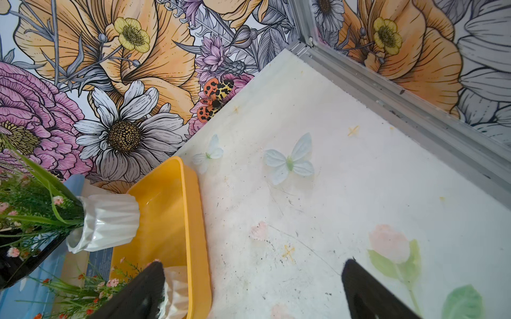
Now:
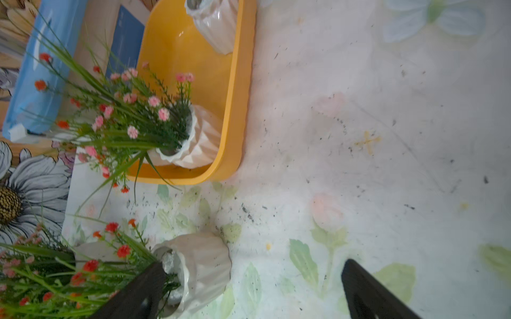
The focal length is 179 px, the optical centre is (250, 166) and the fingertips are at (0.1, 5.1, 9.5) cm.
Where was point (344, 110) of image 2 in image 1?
[268, 233]
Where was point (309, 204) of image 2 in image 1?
[270, 318]
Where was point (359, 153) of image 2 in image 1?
[287, 263]
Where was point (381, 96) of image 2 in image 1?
[284, 219]
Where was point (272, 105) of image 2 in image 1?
[224, 242]
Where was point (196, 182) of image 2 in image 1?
out of view
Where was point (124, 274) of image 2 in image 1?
out of view
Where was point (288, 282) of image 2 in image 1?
out of view
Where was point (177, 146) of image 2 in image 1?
[157, 312]
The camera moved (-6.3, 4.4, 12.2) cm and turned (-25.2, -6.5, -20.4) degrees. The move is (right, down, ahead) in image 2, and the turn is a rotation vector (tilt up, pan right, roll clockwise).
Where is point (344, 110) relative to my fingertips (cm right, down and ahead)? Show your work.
Same point in image 1: (268, 233)
Lens distortion: small
Without the rotation = (268, 233) rotated by (25.2, 6.5, 20.4) degrees = (277, 159)
Parallax in x = 277 - 344 = -67 px
Pixels from centre = 277 - 250 = 27 px
Depth = (focal length * move right - pixels from centre * move ahead) / parallax = (179 * (-6.3) - 27 * 12.2) / (-67) = (-1127.7 - 329.4) / (-67) = -1457.1 / (-67) = 21.7 cm
Right of the camera: about 11.3 cm
Down from the camera: about -6.3 cm
Offset = (right, down, depth) - fingertips = (11.3, -6.3, 21.7) - (0.1, 5.1, 9.5) = (11.2, -11.4, 12.2) cm
Between the fingers? no
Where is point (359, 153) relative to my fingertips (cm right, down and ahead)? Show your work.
Same point in image 1: (287, 263)
Lens distortion: small
Without the rotation = (287, 263) rotated by (25.2, 6.5, 20.4) degrees = (283, 188)
Parallax in x = 283 - 359 = -76 px
Pixels from centre = 283 - 250 = 33 px
Depth = (focal length * move right - pixels from centre * move ahead) / parallax = (179 * (-6.3) - 33 * 12.2) / (-76) = (-1127.7 - 402.6) / (-76) = -1530.3 / (-76) = 20.1 cm
Right of the camera: about 12.2 cm
Down from the camera: about -1.3 cm
Offset = (right, down, depth) - fingertips = (12.2, -1.3, 20.1) - (0.1, 5.1, 9.5) = (12.1, -6.4, 10.6) cm
Between the fingers? no
